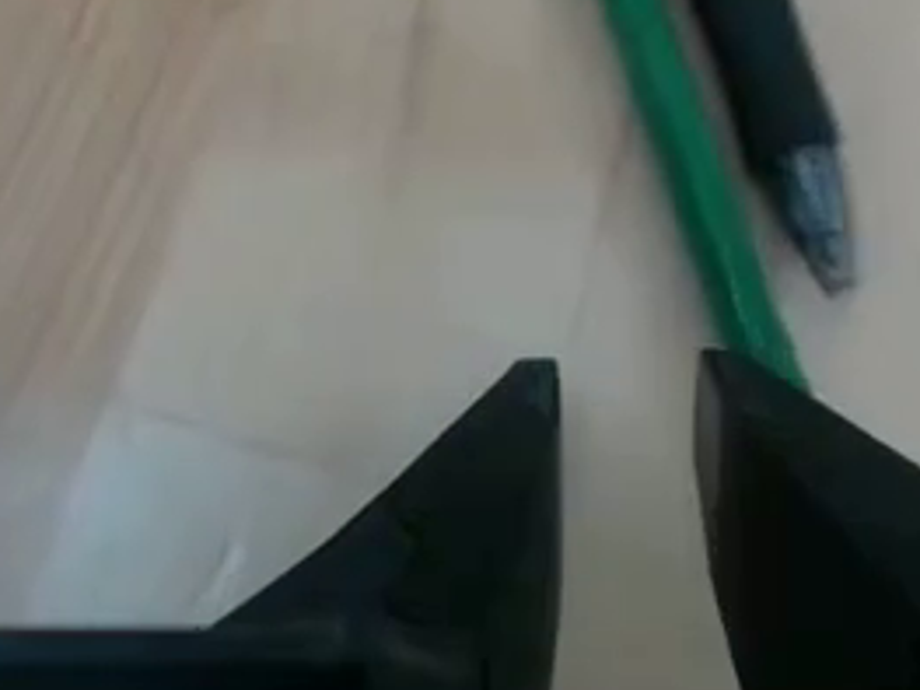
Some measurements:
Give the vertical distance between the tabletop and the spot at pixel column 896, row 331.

About 0.0 inches.

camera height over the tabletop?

About 4.7 inches.

